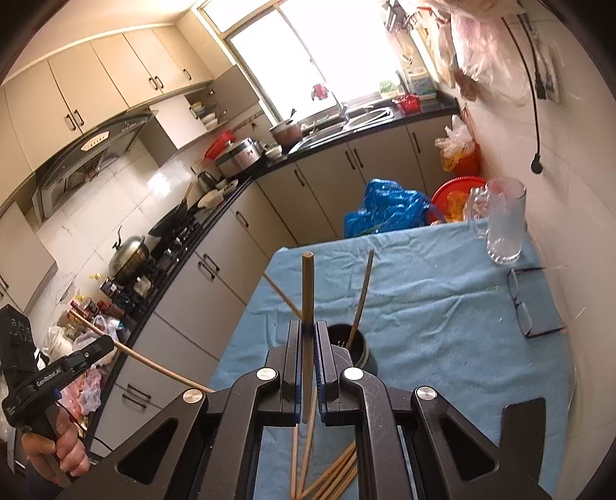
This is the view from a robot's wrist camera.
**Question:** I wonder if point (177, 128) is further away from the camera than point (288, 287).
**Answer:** Yes.

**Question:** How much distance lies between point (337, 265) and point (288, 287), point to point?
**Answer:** 5.2 inches.

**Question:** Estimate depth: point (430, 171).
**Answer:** 46.5 inches.

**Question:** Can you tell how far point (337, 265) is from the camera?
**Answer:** 22.5 inches.

